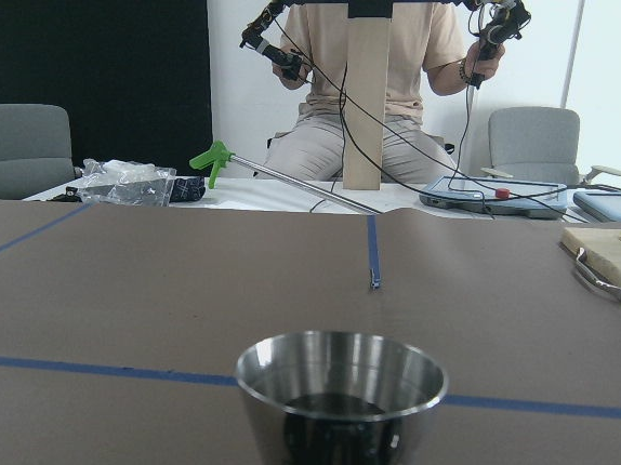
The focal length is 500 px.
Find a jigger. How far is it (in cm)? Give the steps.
Position in the image: (329, 451)
Opposite edges: (251, 424), (430, 424)
Size in the image = 430 - 251 = 179 px
Real size ≈ 6.8 cm
Distance from the camera = focal length × real size / size in the image = 500 × 6.8 / 179 = 19.0 cm
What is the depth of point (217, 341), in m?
0.37
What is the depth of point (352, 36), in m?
1.15
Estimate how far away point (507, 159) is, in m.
2.29
